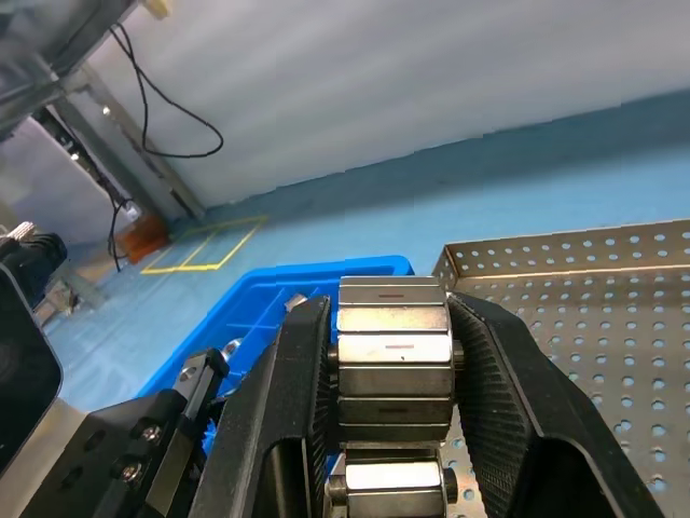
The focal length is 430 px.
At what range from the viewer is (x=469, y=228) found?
0.45m

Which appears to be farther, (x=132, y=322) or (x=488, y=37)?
(x=132, y=322)

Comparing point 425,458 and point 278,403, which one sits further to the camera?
point 425,458

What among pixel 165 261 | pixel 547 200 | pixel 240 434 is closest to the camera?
pixel 240 434

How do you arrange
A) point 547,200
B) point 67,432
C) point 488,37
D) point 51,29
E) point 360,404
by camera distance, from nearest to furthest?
point 360,404, point 67,432, point 547,200, point 488,37, point 51,29

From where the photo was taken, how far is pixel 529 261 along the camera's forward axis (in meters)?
0.35

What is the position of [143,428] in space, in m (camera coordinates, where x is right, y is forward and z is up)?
(-0.058, 0.126, -0.051)

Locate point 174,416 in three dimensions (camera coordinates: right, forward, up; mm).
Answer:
(-52, 133, -49)

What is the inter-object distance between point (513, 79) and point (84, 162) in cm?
103.9

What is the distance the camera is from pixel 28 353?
9.8cm

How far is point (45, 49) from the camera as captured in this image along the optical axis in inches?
29.38

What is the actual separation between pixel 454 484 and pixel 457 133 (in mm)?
595

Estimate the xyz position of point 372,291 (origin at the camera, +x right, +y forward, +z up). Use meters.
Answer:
(0.007, 0.092, -0.007)

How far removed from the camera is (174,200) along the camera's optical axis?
1.01 metres

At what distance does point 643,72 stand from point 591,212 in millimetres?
217

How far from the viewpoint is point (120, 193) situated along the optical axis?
105.2 centimetres

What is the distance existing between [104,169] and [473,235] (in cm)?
93.5

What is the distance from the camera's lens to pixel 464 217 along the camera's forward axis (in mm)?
465

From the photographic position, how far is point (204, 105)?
2.603 ft

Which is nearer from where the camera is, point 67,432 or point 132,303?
point 67,432

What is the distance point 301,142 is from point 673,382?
0.65m

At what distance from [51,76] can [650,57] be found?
0.96m

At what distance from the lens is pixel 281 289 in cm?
45.3
